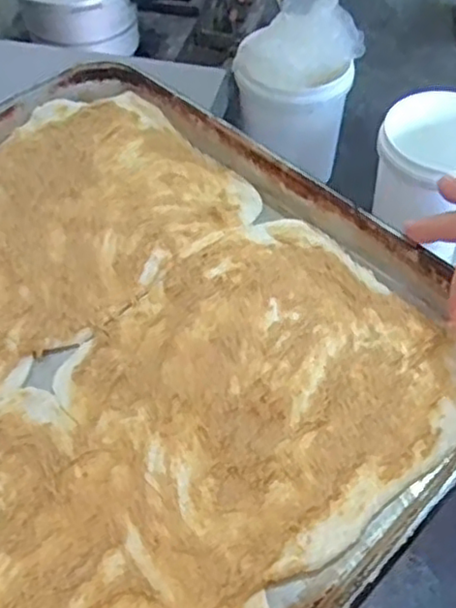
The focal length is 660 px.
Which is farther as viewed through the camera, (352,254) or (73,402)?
(352,254)

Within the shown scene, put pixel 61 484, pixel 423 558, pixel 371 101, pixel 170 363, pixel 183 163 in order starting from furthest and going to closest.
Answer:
pixel 371 101
pixel 423 558
pixel 183 163
pixel 170 363
pixel 61 484

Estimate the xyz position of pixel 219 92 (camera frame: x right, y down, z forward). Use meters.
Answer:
(-0.011, -0.282, 0.915)

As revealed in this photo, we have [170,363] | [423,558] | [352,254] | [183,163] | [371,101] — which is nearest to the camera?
[170,363]

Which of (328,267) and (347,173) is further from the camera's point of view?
(347,173)

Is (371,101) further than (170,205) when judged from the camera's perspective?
Yes

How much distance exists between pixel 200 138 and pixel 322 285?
158mm

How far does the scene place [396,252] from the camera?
407mm

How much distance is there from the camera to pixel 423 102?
1525 millimetres

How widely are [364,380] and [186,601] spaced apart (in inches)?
5.96

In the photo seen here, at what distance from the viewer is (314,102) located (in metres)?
1.679

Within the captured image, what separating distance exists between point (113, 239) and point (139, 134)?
0.346 feet

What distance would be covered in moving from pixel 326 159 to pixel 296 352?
4.875 feet

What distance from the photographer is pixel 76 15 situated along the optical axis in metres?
1.481

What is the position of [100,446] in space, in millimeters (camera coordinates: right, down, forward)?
(-67, 75, 344)

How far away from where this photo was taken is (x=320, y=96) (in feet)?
5.532

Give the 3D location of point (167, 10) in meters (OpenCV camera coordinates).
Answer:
(-0.149, -0.721, 1.705)

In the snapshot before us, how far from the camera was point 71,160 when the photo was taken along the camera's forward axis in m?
0.487

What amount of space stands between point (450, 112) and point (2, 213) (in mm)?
1295

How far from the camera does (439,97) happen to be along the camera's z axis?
1.525m

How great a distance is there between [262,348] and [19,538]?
0.532ft

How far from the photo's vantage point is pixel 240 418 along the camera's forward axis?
35.4 cm

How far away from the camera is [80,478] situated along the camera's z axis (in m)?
0.332
